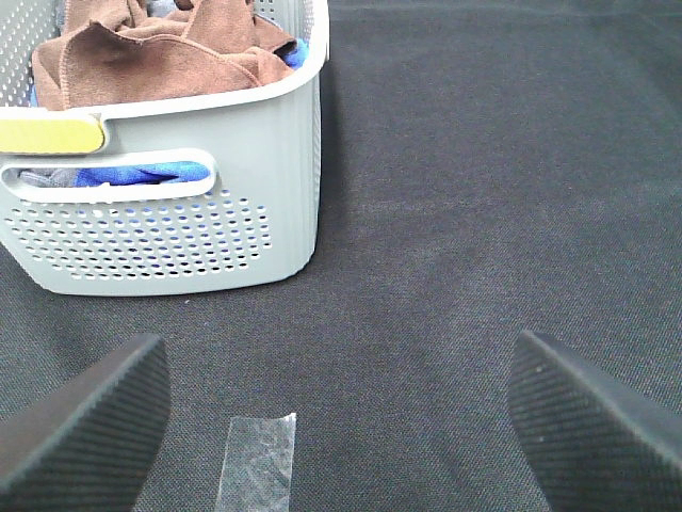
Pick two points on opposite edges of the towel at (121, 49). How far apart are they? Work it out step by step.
True size ≈ 23.8 cm
Edges: (31, 59), (285, 31)
Apparent size = √((285 - 31)² + (59 - 31)²) = 256 px
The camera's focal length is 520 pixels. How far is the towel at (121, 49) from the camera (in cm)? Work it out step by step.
Depth = focal length × true size / apparent size = 520 × 23.8 / 256 = 48.3 cm
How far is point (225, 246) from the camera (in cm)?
37.8
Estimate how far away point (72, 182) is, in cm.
33.6
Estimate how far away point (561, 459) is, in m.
0.099
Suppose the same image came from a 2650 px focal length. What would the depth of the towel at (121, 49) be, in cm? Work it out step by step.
Depth = focal length × true size / apparent size = 2650 × 23.8 / 256 = 246.4 cm
